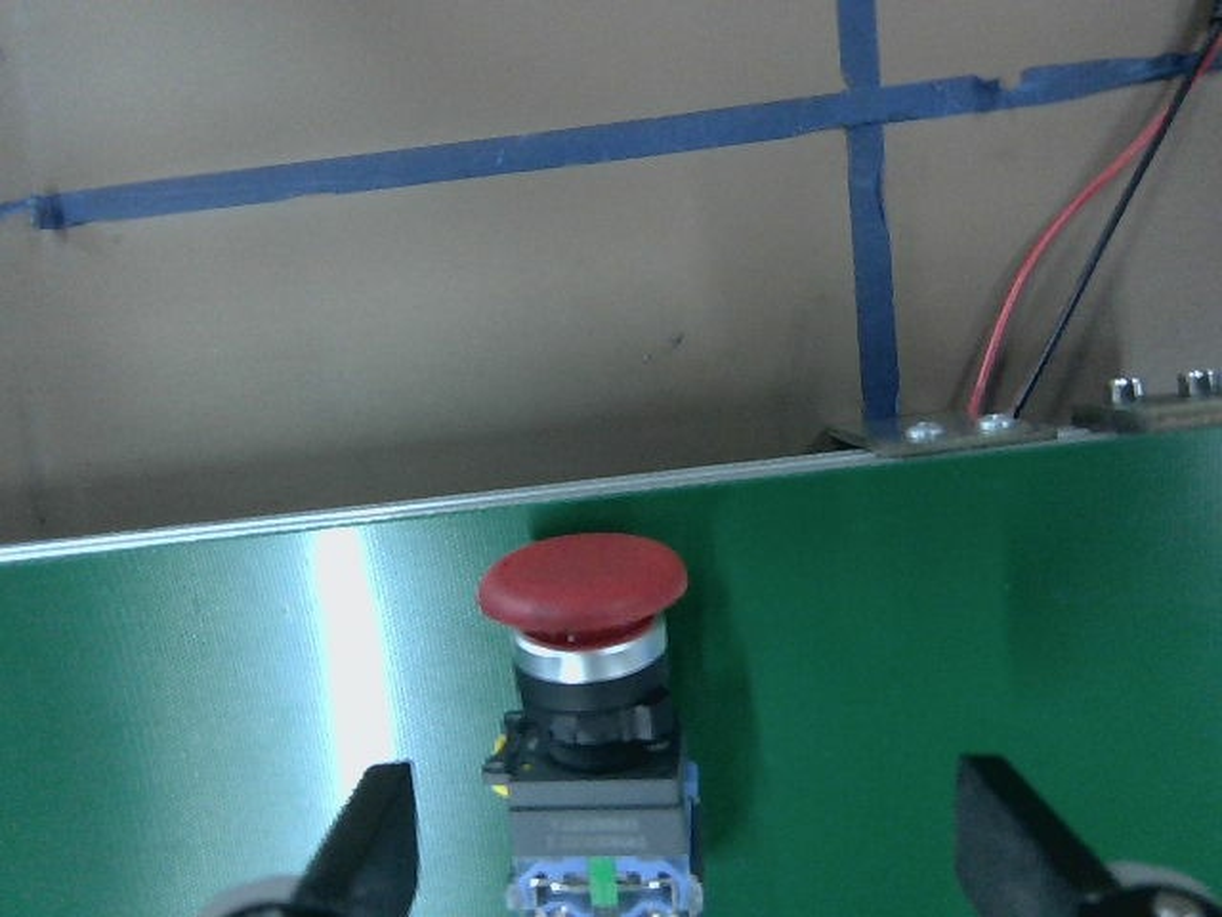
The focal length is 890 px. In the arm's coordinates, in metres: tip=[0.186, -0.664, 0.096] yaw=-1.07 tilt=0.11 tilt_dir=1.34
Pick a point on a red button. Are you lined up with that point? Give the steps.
Red button: at (575, 591)
Going straight down, the gripper lands at: (680, 763)
Error right in the picture: about -0.019 m
Error up in the picture: about 0.033 m
Picture right, in the arm's axes = (cos(yaw), sin(yaw)) = (cos(-1.07), sin(-1.07)) = (0.480, -0.877)
Picture up, in the arm's axes = (-sin(yaw), cos(yaw)) = (0.877, 0.480)
Move = error right * picture right + error up * picture up = -0.019 * (0.480, -0.877) + 0.033 * (0.877, 0.480) = (0.020, 0.033) m
New position = tip + move = (0.186, -0.664) + (0.020, 0.033) = (0.206, -0.631) m
Length of the move = sqrt(0.020^2 + 0.033^2) = 0.039 m
Lined up (within 0.02 m)? 0.039 >= 0.02, so no
